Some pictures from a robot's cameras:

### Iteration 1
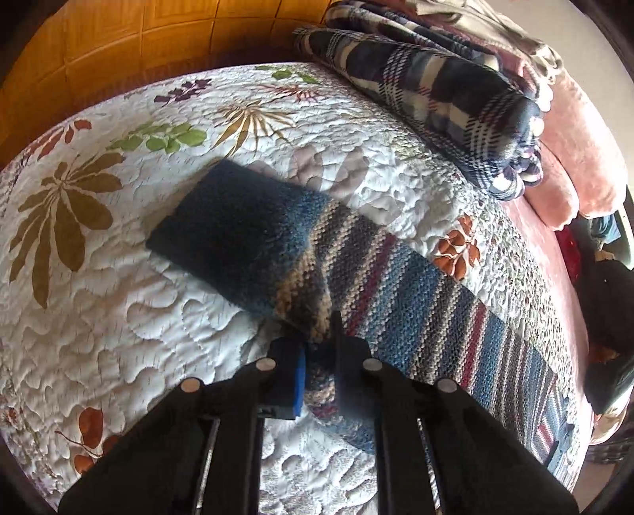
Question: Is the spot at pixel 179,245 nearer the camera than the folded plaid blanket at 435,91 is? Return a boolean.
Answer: True

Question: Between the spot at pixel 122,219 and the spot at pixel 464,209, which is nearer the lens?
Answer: The spot at pixel 122,219.

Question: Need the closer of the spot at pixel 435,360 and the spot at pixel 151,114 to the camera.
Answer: The spot at pixel 435,360.


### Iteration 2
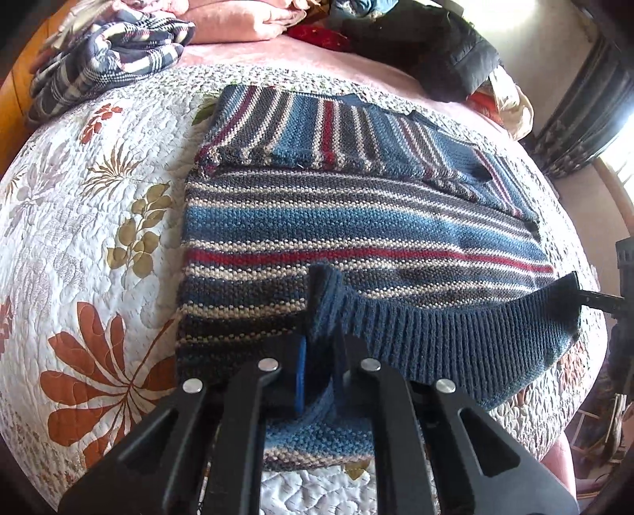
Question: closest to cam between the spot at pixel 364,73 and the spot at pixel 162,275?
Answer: The spot at pixel 162,275.

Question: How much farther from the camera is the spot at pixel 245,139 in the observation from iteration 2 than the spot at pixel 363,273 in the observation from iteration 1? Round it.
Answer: 6 centimeters.

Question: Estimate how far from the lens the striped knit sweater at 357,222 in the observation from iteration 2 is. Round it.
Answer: Around 21 centimeters.

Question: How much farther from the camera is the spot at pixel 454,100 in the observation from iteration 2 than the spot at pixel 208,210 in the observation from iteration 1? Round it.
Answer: 31 centimeters.

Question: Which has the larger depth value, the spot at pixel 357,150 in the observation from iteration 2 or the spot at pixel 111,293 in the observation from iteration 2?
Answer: The spot at pixel 357,150 in the observation from iteration 2.

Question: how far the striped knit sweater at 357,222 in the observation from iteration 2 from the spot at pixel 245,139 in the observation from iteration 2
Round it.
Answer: Around 14 centimeters.

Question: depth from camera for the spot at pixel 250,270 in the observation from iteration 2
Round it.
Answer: Around 16 centimeters.

